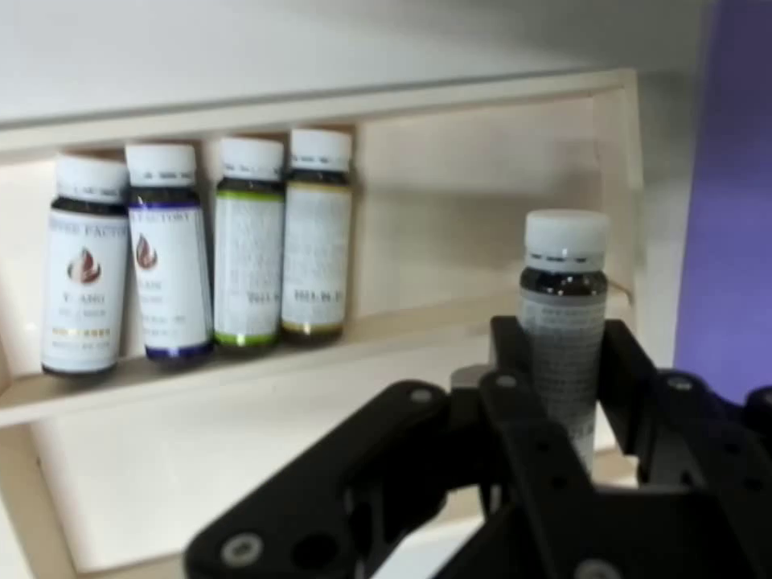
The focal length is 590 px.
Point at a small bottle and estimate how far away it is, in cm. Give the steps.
Pixel: (88, 236)
Edges: (78, 373), (94, 159)
Span in the image = sqrt((94 - 78)**2 + (373 - 159)**2) = 215 px
True span ~ 7.7 cm
Distance = focal length * true span / span in the image = 590 * 7.7 / 215 = 21.1 cm
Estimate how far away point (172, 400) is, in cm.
23.8
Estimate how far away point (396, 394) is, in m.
0.120
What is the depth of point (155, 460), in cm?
24.3
